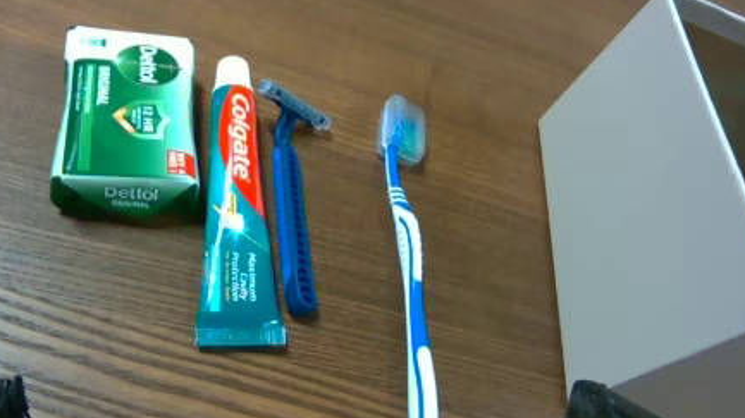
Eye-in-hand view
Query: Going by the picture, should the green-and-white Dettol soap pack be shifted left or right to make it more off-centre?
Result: left
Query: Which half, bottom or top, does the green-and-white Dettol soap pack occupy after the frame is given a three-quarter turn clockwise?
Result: bottom
